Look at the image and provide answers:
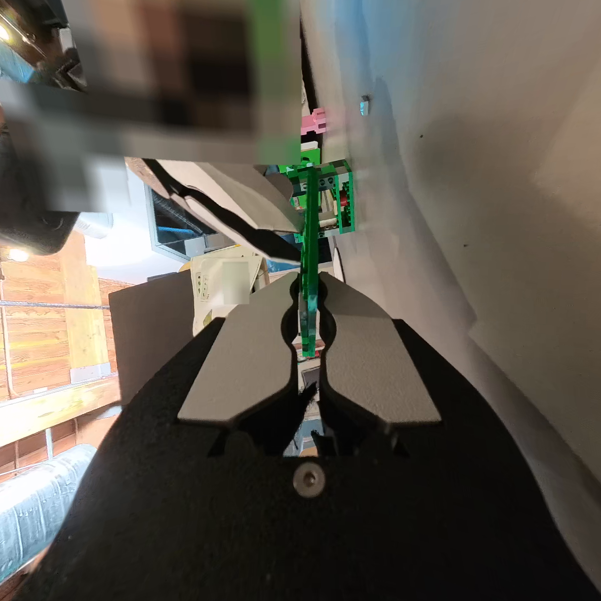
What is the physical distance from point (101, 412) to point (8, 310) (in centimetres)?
123.2

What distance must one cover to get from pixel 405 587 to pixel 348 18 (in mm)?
253

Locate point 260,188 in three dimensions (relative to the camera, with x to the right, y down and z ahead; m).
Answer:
(-0.018, -0.051, 0.119)

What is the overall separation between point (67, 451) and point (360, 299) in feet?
8.92

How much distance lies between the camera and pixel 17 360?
7.826 feet

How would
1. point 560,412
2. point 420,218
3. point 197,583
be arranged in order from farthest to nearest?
point 420,218
point 560,412
point 197,583

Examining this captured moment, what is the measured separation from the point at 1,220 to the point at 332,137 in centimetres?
30.2

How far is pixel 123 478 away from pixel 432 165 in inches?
4.98

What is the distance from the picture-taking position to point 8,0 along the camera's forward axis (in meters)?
2.67

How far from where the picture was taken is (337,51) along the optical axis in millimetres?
210

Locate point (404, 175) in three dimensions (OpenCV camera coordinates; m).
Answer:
(0.050, -0.060, 0.125)

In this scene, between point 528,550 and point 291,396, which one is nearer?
point 528,550

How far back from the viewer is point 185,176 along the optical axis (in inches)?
5.31

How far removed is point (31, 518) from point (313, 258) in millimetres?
2423

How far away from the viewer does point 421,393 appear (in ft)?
0.23

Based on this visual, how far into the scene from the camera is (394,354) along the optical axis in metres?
0.08

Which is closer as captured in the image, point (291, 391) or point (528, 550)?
point (528, 550)

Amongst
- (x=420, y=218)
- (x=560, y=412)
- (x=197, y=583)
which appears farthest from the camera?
(x=420, y=218)

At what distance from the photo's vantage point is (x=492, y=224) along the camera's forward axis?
2.81 inches

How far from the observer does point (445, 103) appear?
81 millimetres

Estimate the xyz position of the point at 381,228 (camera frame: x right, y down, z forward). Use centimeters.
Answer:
(5.6, -5.0, 18.2)

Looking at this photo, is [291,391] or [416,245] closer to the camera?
[291,391]

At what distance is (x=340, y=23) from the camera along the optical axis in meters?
0.18
